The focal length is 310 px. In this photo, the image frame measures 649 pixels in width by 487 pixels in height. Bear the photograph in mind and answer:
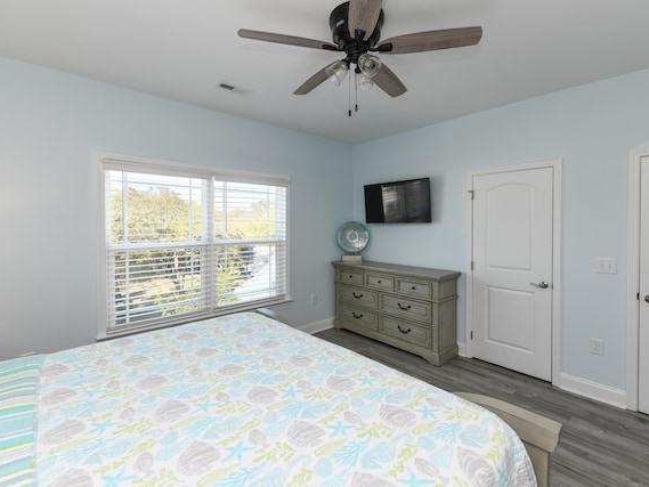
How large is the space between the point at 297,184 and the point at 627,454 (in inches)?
140

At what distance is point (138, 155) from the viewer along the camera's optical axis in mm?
2723

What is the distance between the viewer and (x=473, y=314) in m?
3.31

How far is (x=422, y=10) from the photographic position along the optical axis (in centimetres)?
167

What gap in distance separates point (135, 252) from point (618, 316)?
4.01 meters

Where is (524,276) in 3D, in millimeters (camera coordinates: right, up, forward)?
(1870, -310, 2950)

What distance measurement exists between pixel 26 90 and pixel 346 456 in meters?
3.08

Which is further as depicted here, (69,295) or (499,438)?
(69,295)

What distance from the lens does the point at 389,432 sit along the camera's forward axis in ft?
3.49

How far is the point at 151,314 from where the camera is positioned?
287cm

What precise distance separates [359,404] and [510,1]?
2074 millimetres

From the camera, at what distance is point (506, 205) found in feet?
9.96

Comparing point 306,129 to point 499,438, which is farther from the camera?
point 306,129

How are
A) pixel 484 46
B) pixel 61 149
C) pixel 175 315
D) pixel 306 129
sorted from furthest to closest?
pixel 306 129 > pixel 175 315 > pixel 61 149 > pixel 484 46

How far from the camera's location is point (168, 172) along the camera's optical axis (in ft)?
9.41

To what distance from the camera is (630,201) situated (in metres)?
2.38

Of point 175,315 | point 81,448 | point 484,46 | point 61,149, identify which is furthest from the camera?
point 175,315

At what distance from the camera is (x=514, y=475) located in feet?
3.39

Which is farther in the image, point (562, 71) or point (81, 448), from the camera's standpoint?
point (562, 71)

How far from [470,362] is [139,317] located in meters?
3.24

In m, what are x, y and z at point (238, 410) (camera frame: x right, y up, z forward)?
(-0.33, -0.64, 1.22)

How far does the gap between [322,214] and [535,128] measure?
2.42 metres

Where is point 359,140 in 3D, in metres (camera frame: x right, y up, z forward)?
(0.47, 1.38, 4.23)
